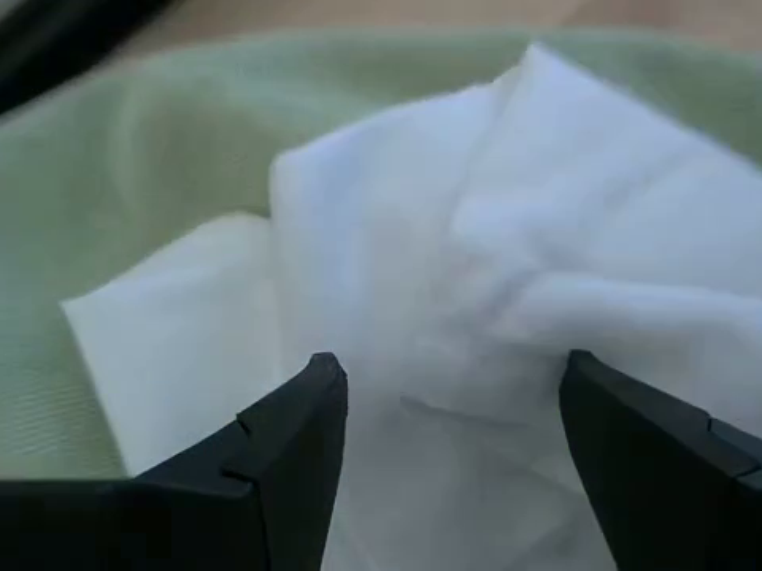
<question>If something struck the crumpled white towel located at <527, 270> on its left as seen in the photo, would the crumpled white towel located at <527, 270> move toward the edge or the middle of the frame?</question>
<answer>the edge</answer>
<question>In a per-half count of items, which half's total, left or right, does the pale green towel located at <37, 270> not add to?</question>
<answer>right</answer>
